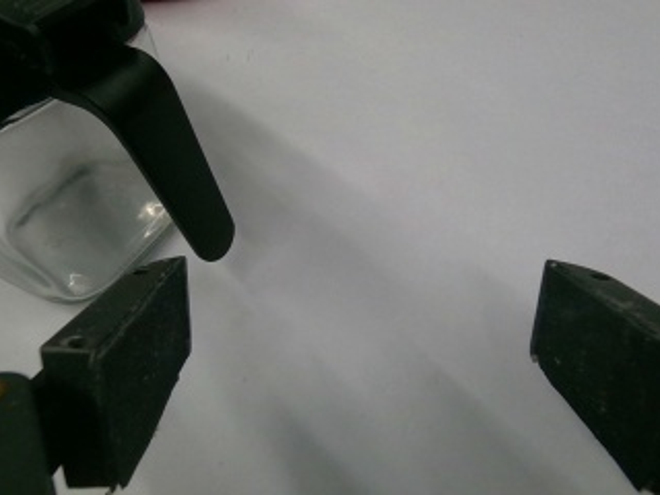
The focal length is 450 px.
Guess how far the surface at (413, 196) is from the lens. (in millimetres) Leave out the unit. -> 169
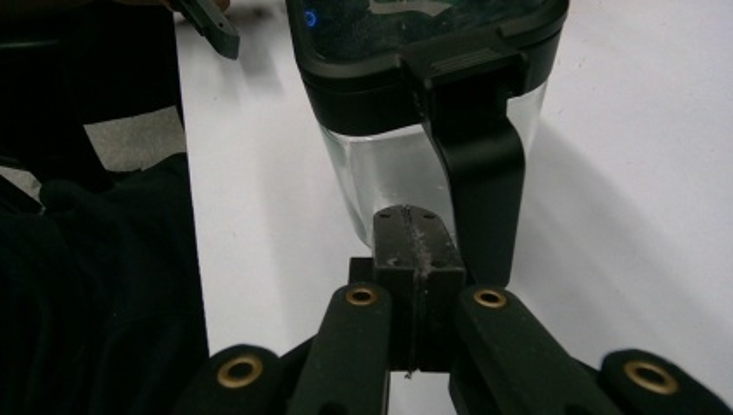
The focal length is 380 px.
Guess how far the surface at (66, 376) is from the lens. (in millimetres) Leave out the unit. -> 221
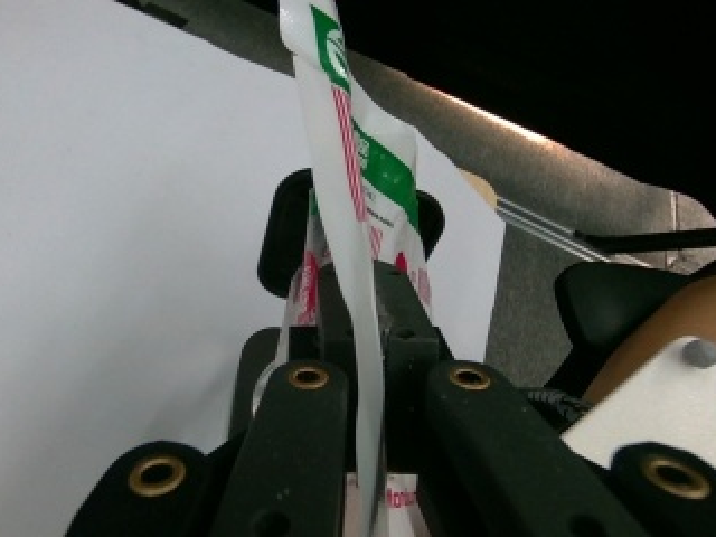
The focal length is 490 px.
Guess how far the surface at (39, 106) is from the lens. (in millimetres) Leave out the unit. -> 361
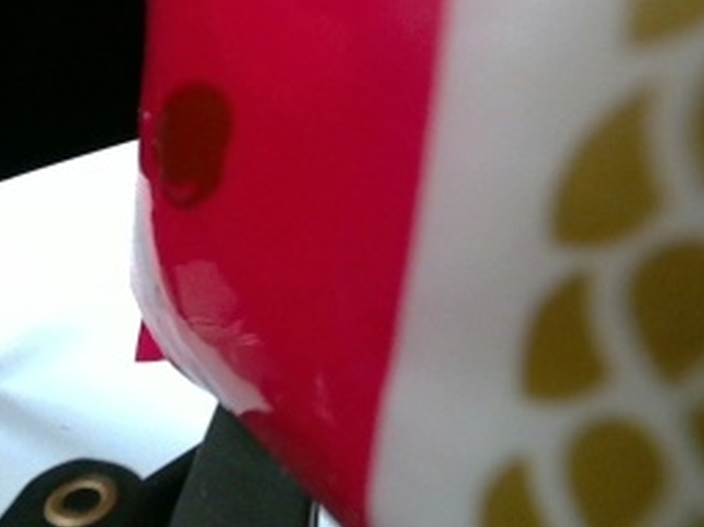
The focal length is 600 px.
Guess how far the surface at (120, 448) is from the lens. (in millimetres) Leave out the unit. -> 207
